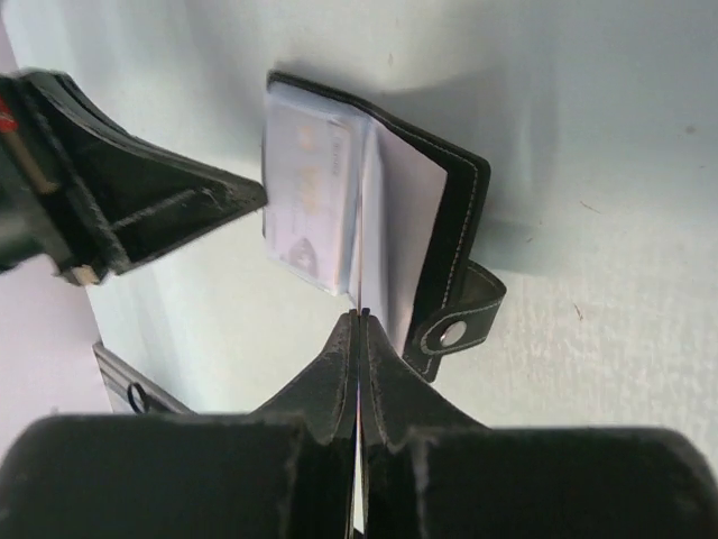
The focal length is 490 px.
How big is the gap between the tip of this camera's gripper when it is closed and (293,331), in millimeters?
195

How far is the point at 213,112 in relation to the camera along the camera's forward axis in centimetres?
32.6

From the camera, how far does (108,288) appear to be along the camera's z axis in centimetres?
63.3

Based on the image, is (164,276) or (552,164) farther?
(164,276)

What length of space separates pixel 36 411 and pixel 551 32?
0.870 metres

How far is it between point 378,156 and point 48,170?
0.148 metres

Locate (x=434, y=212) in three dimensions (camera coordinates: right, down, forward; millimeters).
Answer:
(30, -23, 194)

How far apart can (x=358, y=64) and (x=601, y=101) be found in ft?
0.370

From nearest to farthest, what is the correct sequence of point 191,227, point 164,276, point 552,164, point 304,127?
1. point 552,164
2. point 304,127
3. point 191,227
4. point 164,276

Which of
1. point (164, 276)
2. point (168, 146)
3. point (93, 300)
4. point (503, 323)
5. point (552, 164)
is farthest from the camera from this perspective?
point (93, 300)

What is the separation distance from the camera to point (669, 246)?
0.155 meters

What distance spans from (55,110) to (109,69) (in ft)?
0.807

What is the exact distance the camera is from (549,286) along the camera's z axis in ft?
0.623

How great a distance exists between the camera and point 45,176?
215 millimetres

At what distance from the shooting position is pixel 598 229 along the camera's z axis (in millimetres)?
170

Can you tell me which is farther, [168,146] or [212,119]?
[168,146]

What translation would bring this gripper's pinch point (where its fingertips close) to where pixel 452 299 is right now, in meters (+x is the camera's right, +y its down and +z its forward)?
(0.036, -0.006, 0.036)

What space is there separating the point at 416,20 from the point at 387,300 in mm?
118

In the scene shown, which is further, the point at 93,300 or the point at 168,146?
the point at 93,300

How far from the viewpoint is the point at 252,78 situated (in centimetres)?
28.4

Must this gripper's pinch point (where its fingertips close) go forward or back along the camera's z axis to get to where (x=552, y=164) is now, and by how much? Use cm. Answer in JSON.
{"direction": "forward", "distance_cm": 2.5}

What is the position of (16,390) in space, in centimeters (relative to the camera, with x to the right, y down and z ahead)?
(-51.5, 18.1, 72.5)

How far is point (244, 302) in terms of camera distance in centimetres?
37.8

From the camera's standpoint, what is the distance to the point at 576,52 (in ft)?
0.518

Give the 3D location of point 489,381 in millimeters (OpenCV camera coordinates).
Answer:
(61, 52, 226)

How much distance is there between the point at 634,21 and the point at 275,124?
0.161m

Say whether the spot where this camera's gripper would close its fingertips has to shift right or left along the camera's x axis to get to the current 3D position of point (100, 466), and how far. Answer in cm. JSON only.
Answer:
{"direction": "left", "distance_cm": 1.7}
